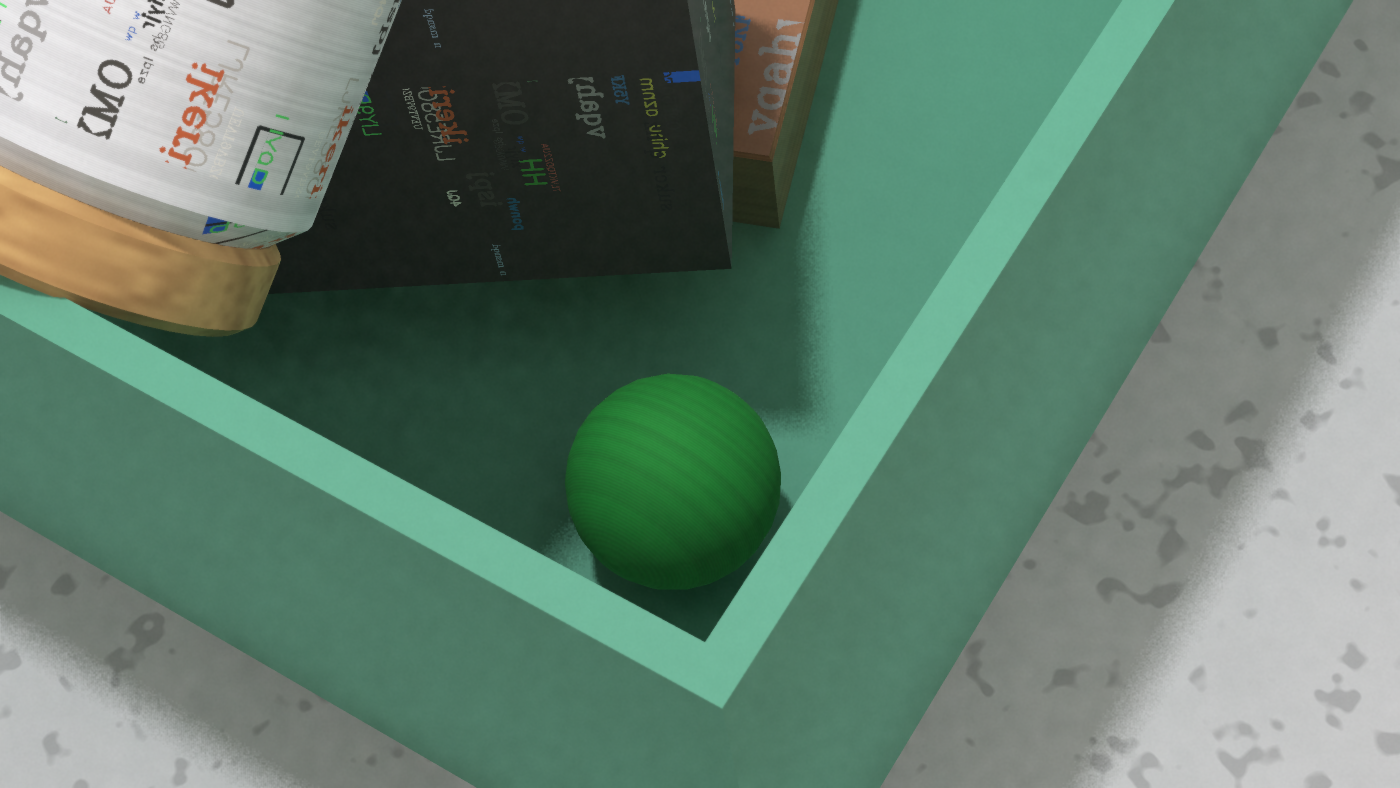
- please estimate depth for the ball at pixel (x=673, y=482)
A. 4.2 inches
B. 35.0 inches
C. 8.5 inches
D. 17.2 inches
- D. 17.2 inches
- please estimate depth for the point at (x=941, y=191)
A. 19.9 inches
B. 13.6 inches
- A. 19.9 inches
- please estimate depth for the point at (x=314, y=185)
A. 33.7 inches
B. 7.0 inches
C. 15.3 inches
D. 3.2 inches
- C. 15.3 inches
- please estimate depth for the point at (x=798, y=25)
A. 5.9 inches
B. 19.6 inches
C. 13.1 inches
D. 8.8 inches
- B. 19.6 inches
